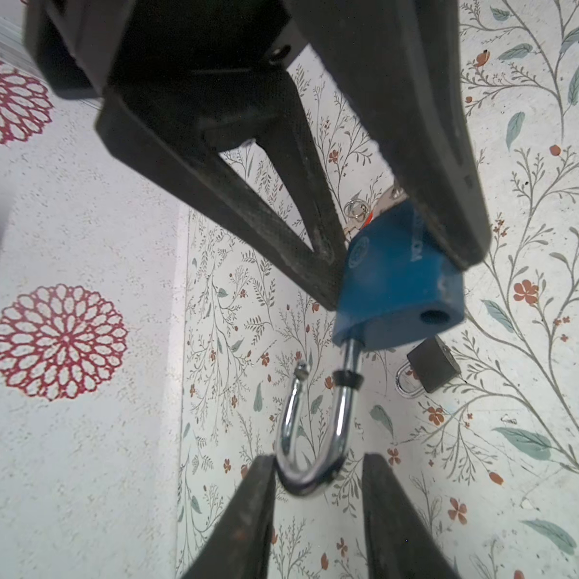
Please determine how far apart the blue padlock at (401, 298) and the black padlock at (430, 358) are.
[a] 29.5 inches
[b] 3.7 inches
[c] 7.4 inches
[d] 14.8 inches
c
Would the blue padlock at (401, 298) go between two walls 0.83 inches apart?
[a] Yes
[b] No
b
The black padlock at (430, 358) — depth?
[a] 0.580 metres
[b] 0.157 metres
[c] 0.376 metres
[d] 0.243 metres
d
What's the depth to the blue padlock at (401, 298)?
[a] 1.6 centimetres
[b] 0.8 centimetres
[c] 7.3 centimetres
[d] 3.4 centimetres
c
